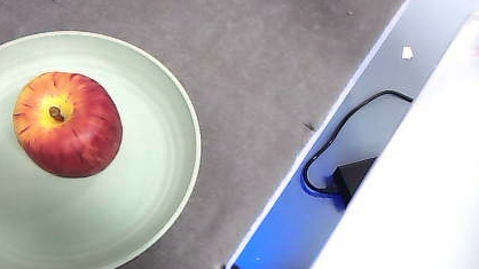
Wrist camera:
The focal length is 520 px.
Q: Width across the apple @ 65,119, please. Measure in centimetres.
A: 7.3 centimetres
